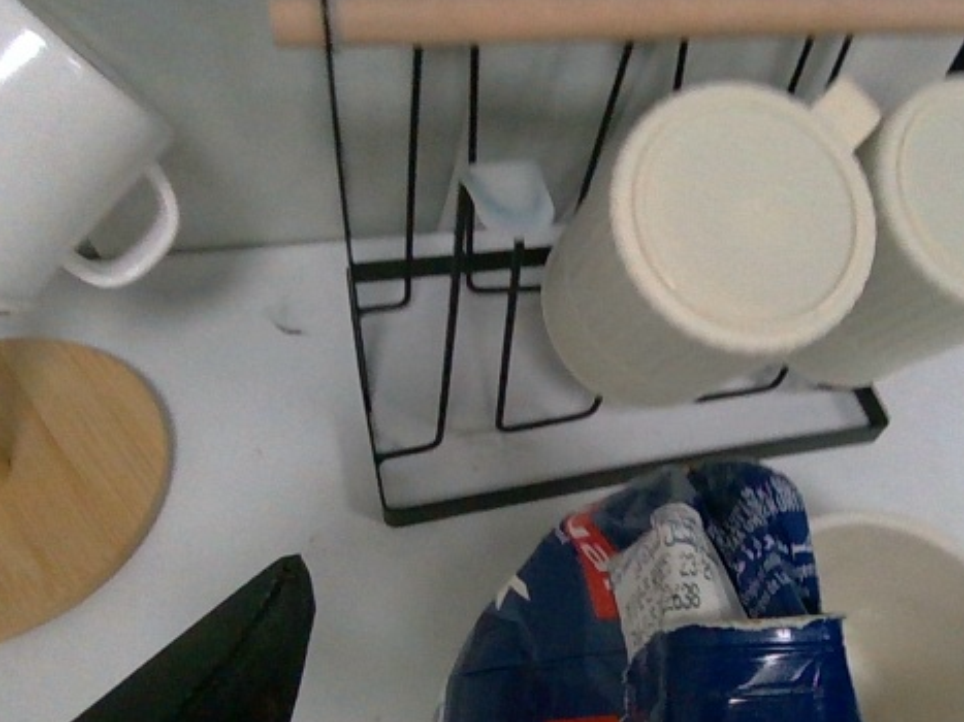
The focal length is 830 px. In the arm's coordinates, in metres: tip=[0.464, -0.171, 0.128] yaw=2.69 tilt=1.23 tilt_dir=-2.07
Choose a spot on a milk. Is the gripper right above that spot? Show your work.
Milk: at (702, 669)
Spot straight below the gripper: (613, 617)
Offset right in the picture ~ 0.007 m
Offset up in the picture ~ -0.012 m
Picture right, in the arm's axes = (cos(yaw), sin(yaw)) = (cos(2.69), sin(2.69)) = (-0.900, 0.436)
Picture up, in the arm's axes = (-sin(yaw), cos(yaw)) = (-0.436, -0.900)
Move = offset right * picture right + offset up * picture up = 0.007 * (-0.900, 0.436) + (-0.012) * (-0.436, -0.900) = (-0.001, 0.014) m
New position = tip + move = (0.464, -0.171) + (-0.001, 0.014) = (0.463, -0.157) m
Distance to move = sqrt((-0.001)**2 + 0.014**2) = 0.014 m
Lined up (within 0.02 m)? 0.014 < 0.02, so yes
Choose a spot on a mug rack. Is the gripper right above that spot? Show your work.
Mug rack: at (673, 27)
Spot straight below the gripper: (613, 617)
Offset right in the picture ~ 0.024 m
Offset up in the picture ~ 0.187 m
Picture right, in the arm's axes = (cos(yaw), sin(yaw)) = (cos(2.69), sin(2.69)) = (-0.900, 0.436)
Picture up, in the arm's axes = (-sin(yaw), cos(yaw)) = (-0.436, -0.900)
Move = offset right * picture right + offset up * picture up = 0.024 * (-0.900, 0.436) + 0.187 * (-0.436, -0.900) = (-0.103, -0.158) m
New position = tip + move = (0.464, -0.171) + (-0.103, -0.158) = (0.361, -0.329) m
Distance to move = sqrt((-0.103)**2 + (-0.158)**2) = 0.189 m
Lined up (within 0.02 m)? 0.189 >= 0.02, so no
